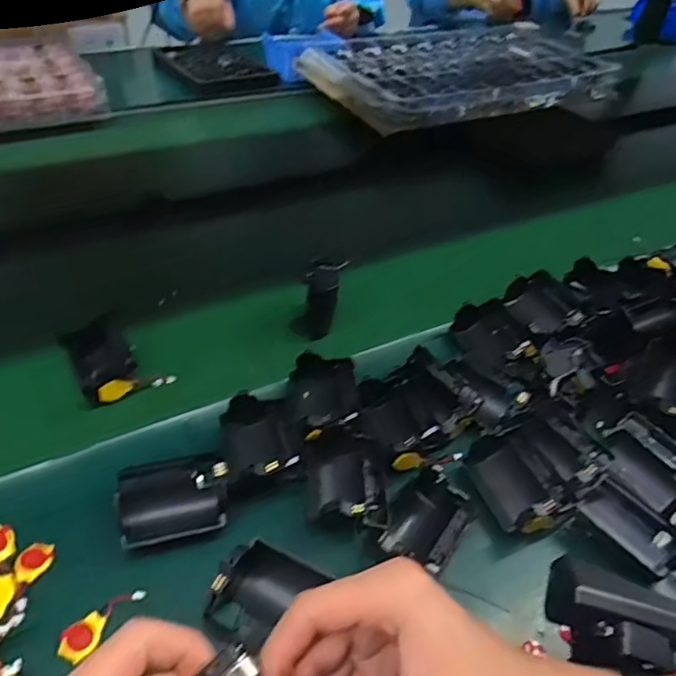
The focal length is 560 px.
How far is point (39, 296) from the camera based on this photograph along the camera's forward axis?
780 mm

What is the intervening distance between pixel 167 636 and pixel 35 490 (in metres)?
0.189

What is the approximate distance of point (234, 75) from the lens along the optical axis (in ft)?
3.270

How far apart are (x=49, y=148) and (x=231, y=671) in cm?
77.3

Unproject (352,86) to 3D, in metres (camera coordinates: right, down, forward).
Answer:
(0.022, -0.385, 0.861)

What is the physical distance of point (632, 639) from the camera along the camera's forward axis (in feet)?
0.865

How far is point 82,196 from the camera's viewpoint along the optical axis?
2.664 ft

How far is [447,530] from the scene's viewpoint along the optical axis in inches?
14.94

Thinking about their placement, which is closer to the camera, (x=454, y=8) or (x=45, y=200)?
(x=45, y=200)

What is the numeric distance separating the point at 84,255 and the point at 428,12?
1.200 meters

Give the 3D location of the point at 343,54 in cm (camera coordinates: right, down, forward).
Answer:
(1.0, -48.8, 96.9)

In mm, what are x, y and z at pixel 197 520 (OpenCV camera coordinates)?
(-90, 117, 361)

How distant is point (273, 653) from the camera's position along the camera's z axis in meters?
0.246

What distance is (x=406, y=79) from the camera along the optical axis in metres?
0.919

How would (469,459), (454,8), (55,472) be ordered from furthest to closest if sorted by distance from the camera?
1. (454,8)
2. (469,459)
3. (55,472)

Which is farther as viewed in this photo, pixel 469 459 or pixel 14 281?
pixel 14 281

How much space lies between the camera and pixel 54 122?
80.4cm

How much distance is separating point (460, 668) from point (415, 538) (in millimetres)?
144

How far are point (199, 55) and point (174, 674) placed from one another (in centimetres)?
103.8

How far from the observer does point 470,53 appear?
3.546 feet

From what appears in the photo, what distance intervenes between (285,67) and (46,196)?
47.9 cm

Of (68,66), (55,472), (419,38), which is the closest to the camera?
(55,472)

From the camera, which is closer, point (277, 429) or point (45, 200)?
point (277, 429)
